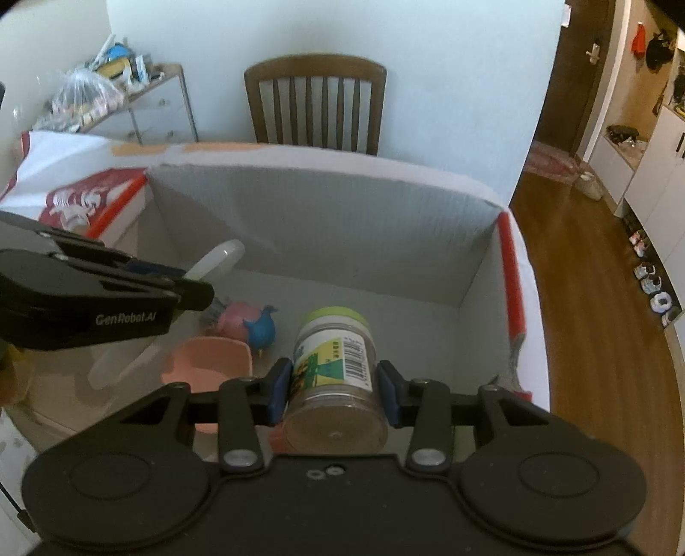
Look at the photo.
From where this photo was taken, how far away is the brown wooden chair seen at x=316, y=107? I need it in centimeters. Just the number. 95.5
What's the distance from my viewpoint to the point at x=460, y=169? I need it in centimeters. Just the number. 102.6
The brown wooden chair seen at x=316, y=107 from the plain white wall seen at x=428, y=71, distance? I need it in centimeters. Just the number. 39.5
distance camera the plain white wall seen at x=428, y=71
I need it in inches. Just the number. 30.7
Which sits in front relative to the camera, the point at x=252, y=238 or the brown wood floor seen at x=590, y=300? point at x=252, y=238
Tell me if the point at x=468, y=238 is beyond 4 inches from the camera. Yes.
